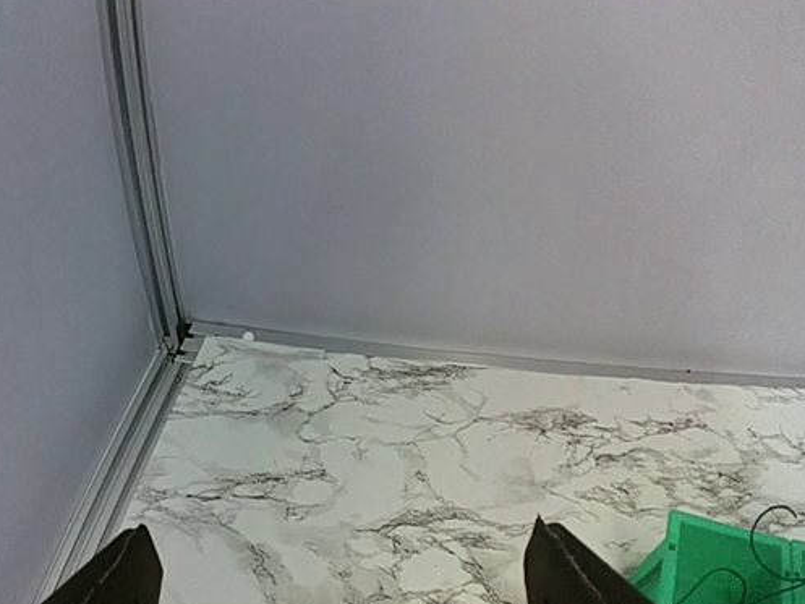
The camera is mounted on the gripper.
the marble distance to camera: 44.4 cm
